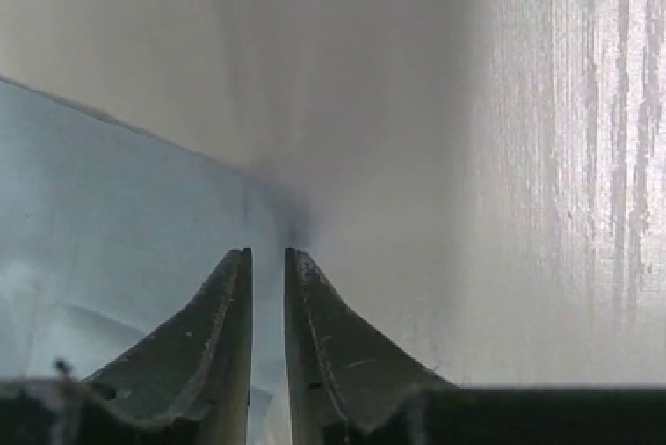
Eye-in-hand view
Are my fingertips within 2 inches of the light blue cloth at pixel (23, 234)? (yes/no)
No
